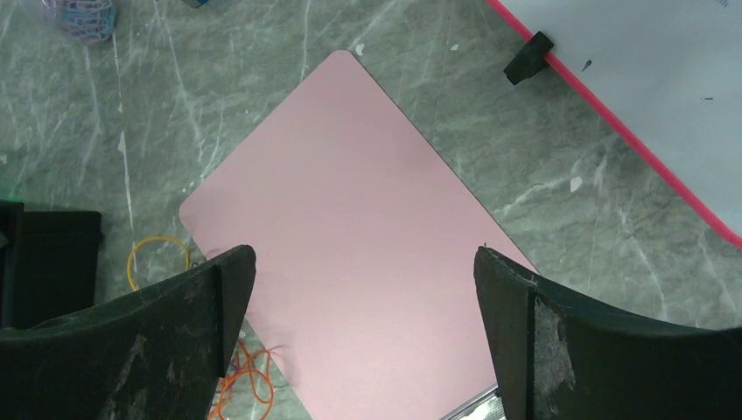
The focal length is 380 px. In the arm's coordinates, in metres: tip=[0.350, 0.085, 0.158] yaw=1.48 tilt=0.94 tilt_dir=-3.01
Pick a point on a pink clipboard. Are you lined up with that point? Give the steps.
Pink clipboard: pixel (333, 192)
Spot straight below the gripper: (427, 240)
Gap right in the picture ≈ -0.077 m
Gap up in the picture ≈ 0.038 m
Picture right, in the arm's axes = (cos(yaw), sin(yaw)) = (cos(1.48), sin(1.48)) = (0.091, 0.996)
Picture up, in the arm's axes = (-sin(yaw), cos(yaw)) = (-0.996, 0.091)
Move = gap right × picture right + gap up × picture up = -0.077 × (0.091, 0.996) + 0.038 × (-0.996, 0.091) = (-0.045, -0.073) m
Goal = tip + move = (0.350, 0.085) + (-0.045, -0.073) = (0.305, 0.012) m
Length of the move = √((-0.045)² + (-0.073)²) = 0.086 m
Lined up (within 0.02 m)? 0.086 ≥ 0.02, so no
